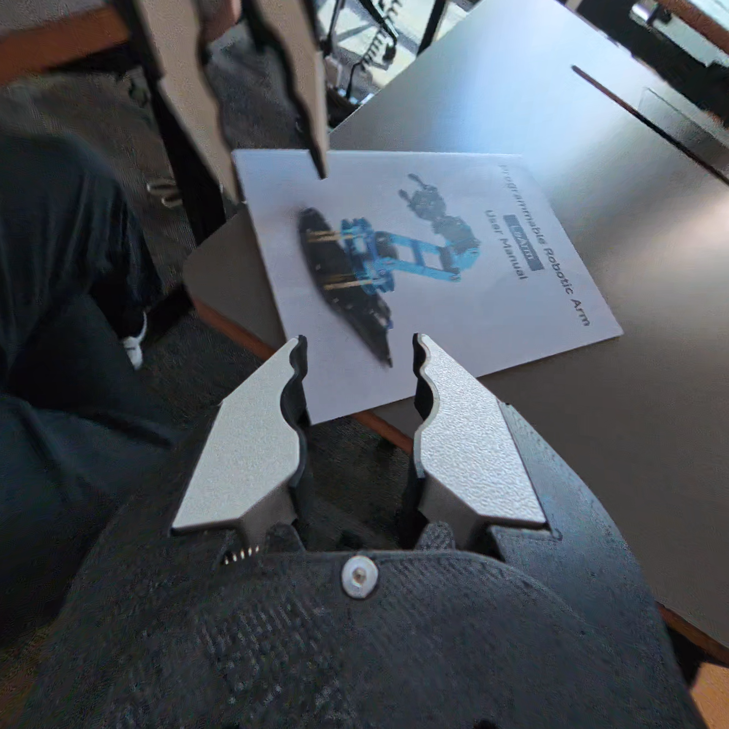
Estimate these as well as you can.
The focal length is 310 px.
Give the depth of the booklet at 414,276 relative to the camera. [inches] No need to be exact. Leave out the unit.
9
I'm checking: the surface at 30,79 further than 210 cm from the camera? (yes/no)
No.
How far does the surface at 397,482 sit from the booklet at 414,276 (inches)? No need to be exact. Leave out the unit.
33
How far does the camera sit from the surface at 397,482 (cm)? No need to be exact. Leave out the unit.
95
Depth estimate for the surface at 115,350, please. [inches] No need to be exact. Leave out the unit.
19
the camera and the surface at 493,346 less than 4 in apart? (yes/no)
No.
